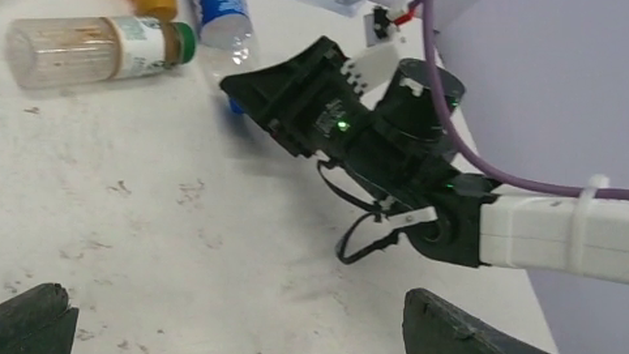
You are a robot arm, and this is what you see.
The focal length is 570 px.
the bottle at (x=78, y=50) offset left or right of the gripper = left by 14 centimeters
remaining stroke from the jaw tips to the bottle at (x=78, y=50) = 32 centimeters
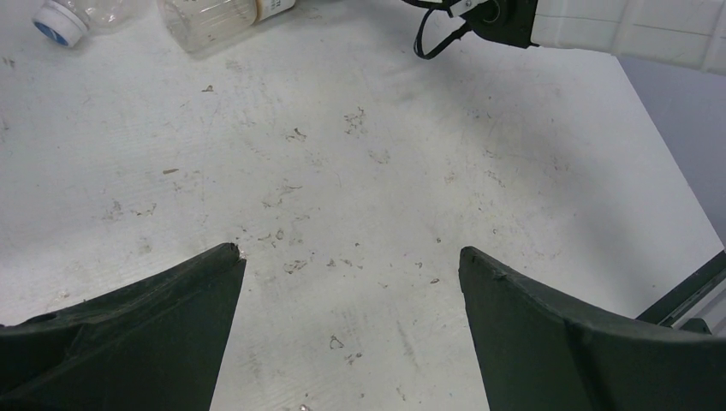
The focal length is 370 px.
the bottle at (x=67, y=17) offset left or right of the gripper = left by 24 centimeters
remaining stroke from the jaw tips to the bottle at (x=67, y=17) = 23 centimeters
